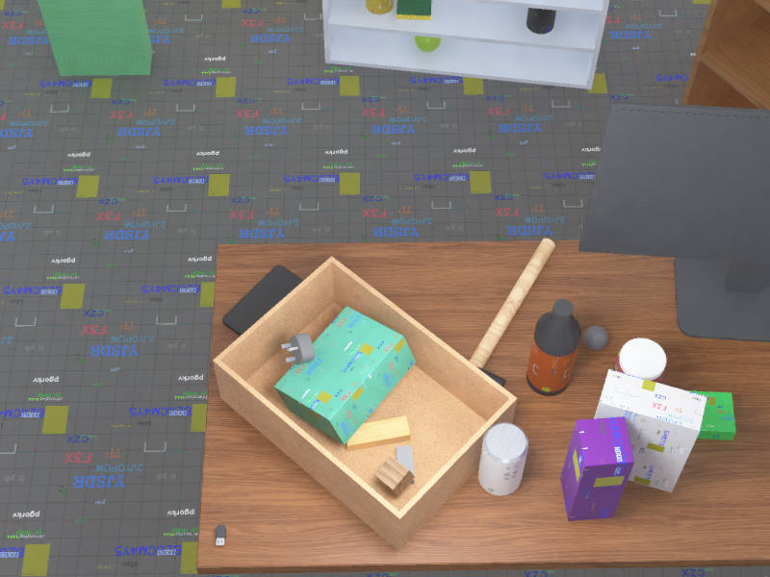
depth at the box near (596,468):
5.8 feet
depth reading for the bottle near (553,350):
6.3 feet
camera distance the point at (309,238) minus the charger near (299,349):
4.2 feet
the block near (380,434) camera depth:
6.5 feet
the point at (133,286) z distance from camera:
10.3 feet
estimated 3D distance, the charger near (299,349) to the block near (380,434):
0.6 feet
